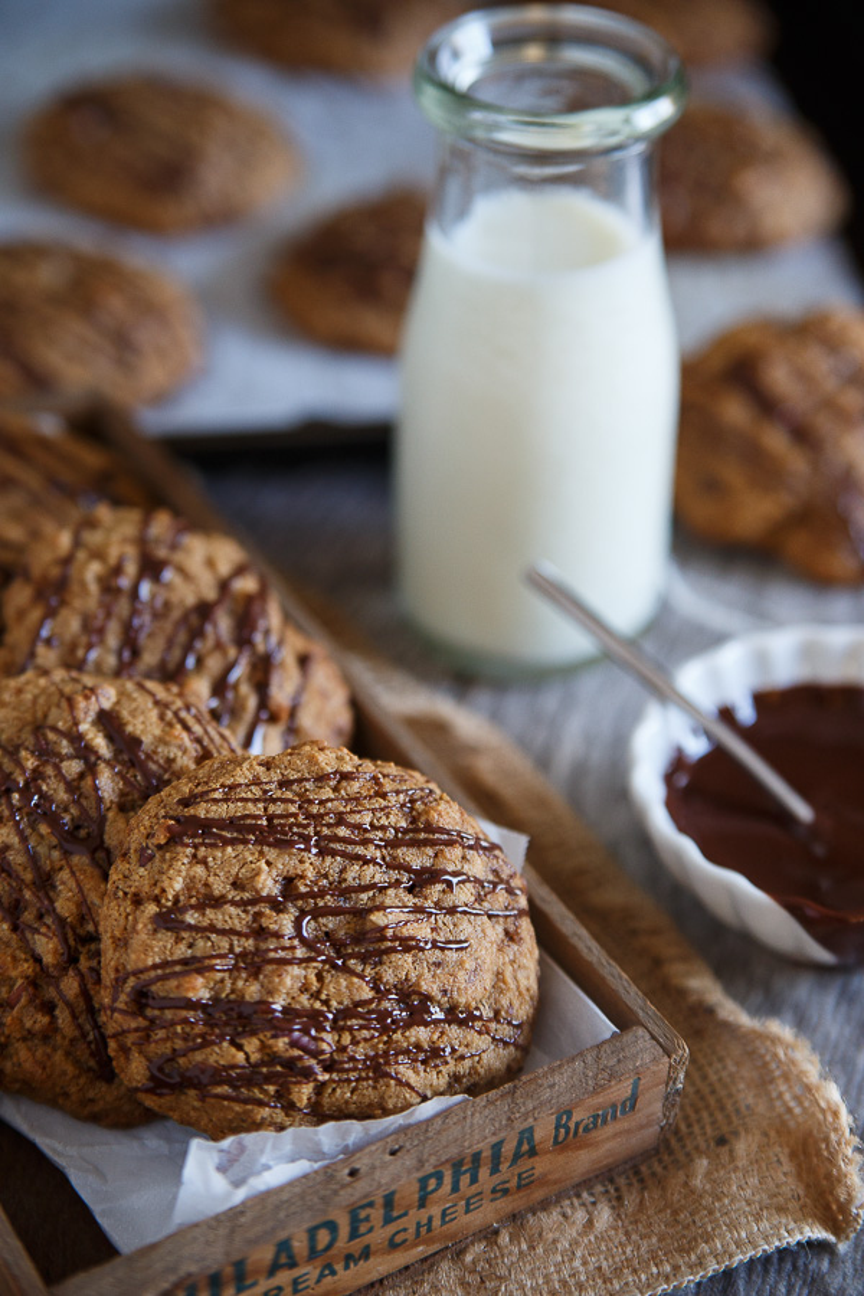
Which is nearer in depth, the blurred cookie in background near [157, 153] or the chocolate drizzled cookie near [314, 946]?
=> chocolate drizzled cookie
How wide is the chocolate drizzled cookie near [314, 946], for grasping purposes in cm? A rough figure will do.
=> 7
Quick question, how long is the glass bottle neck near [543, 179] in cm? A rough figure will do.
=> 5
